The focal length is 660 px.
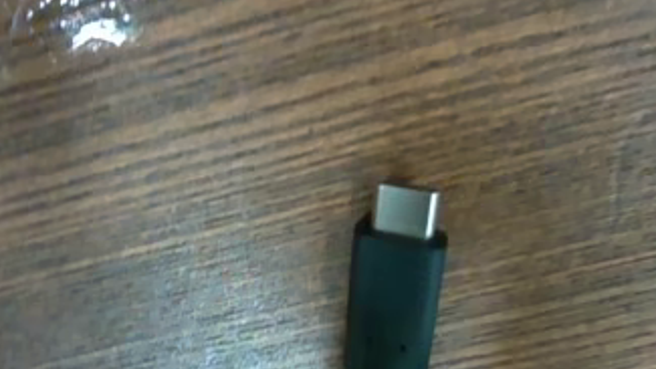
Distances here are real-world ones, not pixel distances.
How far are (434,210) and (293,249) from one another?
0.067 feet

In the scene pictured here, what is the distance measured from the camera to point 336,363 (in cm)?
9.7

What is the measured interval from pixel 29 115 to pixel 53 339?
34mm

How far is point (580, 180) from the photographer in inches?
3.24

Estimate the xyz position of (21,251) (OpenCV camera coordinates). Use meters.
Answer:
(-0.042, 0.009, 0.096)

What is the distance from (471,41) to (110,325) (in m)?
0.065

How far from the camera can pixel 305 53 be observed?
0.264 feet

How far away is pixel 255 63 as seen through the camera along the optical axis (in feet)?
0.268

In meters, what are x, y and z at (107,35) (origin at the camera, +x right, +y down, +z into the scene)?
(-0.026, -0.018, 0.083)

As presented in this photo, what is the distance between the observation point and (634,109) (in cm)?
7.8

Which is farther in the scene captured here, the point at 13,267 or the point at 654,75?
the point at 13,267

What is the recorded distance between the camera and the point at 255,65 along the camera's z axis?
3.22 inches

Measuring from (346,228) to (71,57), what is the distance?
0.131 feet

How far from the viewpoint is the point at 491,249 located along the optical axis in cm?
8.7

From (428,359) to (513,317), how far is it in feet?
0.045

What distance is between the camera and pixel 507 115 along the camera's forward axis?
8.0 cm

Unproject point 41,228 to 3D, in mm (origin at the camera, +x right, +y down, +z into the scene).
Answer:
(-39, 6, 94)

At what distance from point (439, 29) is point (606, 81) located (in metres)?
0.022

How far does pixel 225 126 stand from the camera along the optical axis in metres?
0.085
